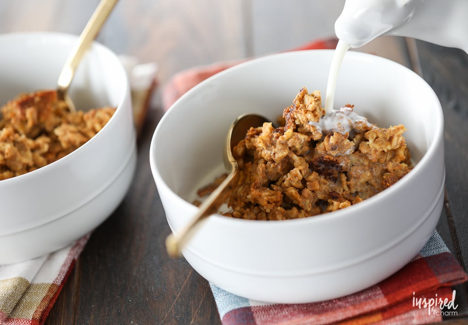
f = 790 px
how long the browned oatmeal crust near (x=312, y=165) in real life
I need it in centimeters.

I make the browned oatmeal crust near (x=312, y=165) about 11.8 cm.

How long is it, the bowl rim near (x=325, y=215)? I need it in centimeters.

Roughly 14.6 cm at its longest.

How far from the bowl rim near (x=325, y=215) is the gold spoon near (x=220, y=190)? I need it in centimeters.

Roughly 6.1 cm in a straight line.

